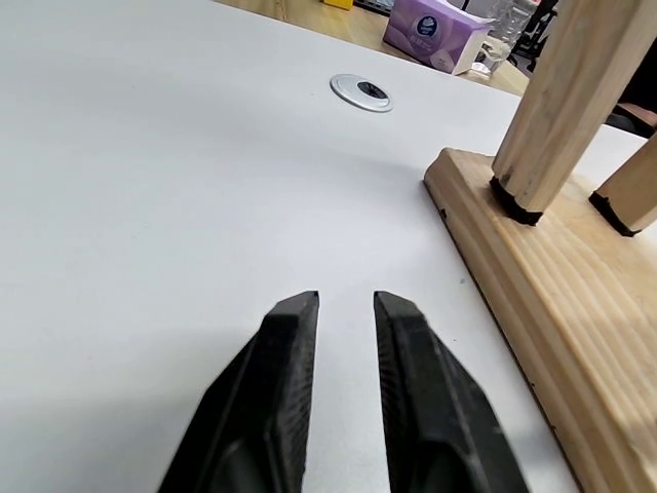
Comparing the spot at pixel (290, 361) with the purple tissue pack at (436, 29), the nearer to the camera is the spot at pixel (290, 361).
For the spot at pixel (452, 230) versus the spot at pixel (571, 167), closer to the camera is the spot at pixel (571, 167).
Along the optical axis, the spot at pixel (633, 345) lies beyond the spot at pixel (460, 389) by 0.080 m.
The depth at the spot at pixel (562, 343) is 0.131 m.
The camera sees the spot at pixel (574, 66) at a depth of 0.137 m.
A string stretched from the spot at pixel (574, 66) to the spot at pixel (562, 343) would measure 0.122 m.
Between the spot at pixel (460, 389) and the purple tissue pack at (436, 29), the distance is 0.504 m.
